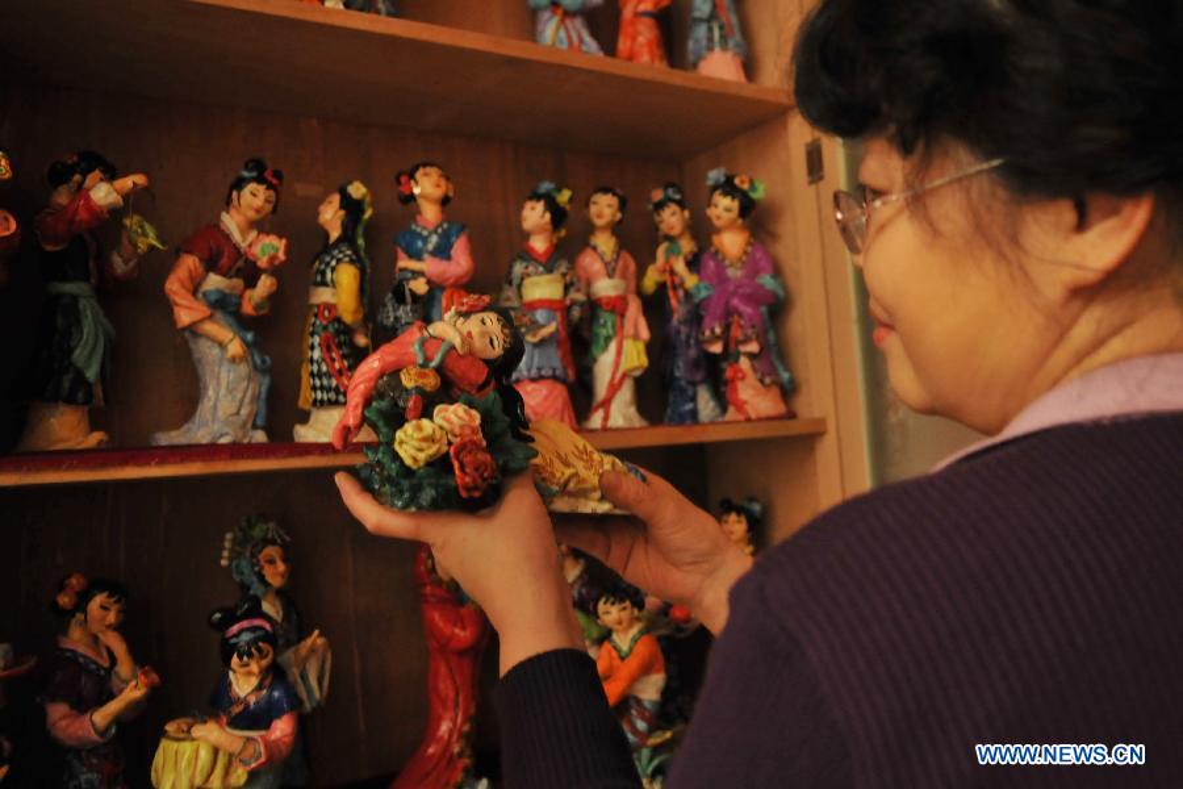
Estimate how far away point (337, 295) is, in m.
1.251
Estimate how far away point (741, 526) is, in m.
1.522
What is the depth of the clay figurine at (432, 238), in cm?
131.8
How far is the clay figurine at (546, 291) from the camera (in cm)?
139.0
